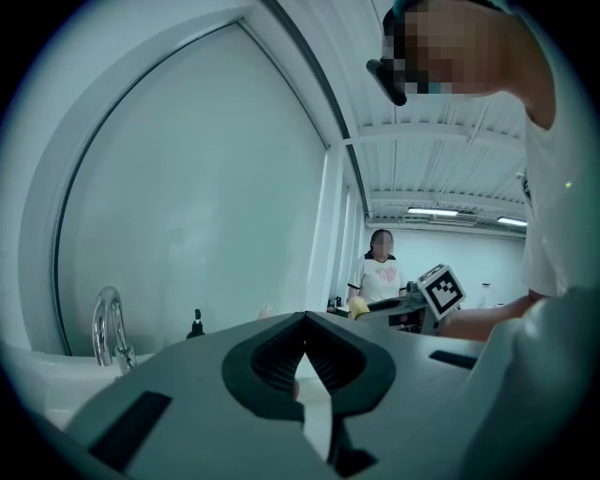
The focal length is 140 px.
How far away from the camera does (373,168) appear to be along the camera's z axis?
221.3 cm

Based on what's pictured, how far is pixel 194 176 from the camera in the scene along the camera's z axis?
1.471ft

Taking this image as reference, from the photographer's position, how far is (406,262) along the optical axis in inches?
136.54

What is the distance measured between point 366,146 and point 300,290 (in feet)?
7.147

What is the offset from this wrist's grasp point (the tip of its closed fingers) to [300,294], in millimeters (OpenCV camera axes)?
(-13, 445, 1142)

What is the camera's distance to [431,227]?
3047 mm

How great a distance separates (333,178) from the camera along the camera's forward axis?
147.6cm

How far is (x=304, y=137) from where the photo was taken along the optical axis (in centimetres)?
113.3

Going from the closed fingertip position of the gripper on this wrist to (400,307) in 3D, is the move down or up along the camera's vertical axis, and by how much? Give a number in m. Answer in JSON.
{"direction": "down", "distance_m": 0.063}

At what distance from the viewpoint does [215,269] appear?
56.0cm

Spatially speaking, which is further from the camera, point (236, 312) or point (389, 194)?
point (389, 194)

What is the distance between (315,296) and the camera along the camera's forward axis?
129.8 centimetres

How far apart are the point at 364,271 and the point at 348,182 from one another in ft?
5.778

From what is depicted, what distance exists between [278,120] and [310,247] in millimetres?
1098

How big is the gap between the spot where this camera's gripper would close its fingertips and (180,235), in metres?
0.557

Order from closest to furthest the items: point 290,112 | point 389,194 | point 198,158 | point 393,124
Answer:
point 198,158
point 290,112
point 393,124
point 389,194

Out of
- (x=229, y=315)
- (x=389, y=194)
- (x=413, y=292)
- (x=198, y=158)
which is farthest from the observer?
(x=389, y=194)

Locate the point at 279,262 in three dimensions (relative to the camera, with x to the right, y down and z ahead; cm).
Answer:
(-14.6, 14.8, 96.6)

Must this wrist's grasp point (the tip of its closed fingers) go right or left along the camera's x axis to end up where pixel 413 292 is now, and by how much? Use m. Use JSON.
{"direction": "right", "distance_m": 0.196}

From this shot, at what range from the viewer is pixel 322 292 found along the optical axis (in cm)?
128.5

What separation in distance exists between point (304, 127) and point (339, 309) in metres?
2.064

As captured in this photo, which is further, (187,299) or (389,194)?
(389,194)

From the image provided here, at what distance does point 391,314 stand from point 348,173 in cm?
235.3

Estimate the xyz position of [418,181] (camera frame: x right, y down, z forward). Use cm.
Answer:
(226.2, -114.6, 214.5)

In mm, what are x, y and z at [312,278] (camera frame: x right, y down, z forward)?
(114, 373, 1349)

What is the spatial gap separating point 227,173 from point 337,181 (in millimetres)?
1224

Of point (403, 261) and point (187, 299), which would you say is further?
point (403, 261)
